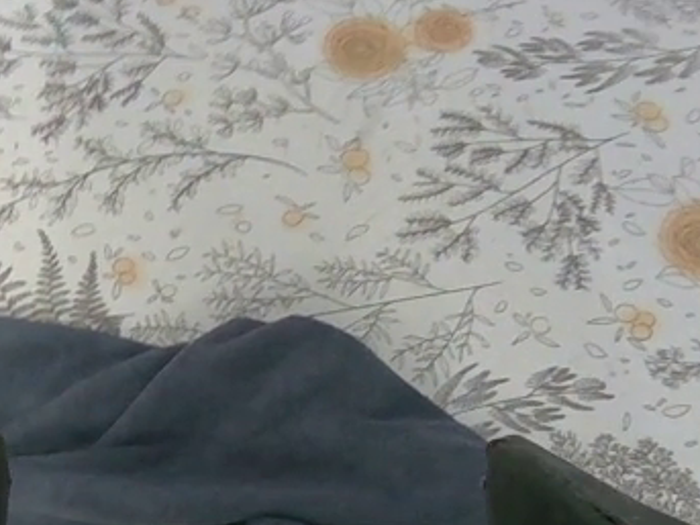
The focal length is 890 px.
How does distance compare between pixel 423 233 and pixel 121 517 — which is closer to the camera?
pixel 121 517

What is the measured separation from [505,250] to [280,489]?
0.150 m

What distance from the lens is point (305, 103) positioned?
0.432 meters

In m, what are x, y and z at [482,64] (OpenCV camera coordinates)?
(0.062, -0.094, 0.448)

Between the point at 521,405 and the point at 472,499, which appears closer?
the point at 472,499

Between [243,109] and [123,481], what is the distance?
7.62 inches

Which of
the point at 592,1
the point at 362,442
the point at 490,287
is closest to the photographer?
the point at 362,442

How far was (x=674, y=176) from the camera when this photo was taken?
420 mm

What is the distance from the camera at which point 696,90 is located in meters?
0.445

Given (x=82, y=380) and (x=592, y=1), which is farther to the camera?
(x=592, y=1)

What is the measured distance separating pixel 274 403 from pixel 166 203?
11.7 cm

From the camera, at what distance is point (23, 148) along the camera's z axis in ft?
1.354

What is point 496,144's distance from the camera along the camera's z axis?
1.394 feet

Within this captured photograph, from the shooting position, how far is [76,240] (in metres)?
0.390

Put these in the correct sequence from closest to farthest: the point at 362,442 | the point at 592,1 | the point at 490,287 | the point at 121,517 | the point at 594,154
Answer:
the point at 121,517 < the point at 362,442 < the point at 490,287 < the point at 594,154 < the point at 592,1

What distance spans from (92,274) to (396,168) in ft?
0.478

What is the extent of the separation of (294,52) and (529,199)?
13.6cm

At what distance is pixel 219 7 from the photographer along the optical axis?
0.459 meters

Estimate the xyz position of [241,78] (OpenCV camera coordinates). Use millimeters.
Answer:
(-54, -88, 438)

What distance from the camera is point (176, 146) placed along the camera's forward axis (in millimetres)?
416

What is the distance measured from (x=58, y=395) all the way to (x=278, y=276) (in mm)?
107

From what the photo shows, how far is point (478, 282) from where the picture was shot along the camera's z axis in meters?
0.389

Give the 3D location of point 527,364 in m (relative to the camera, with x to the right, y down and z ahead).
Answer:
(0.072, 0.043, 0.372)
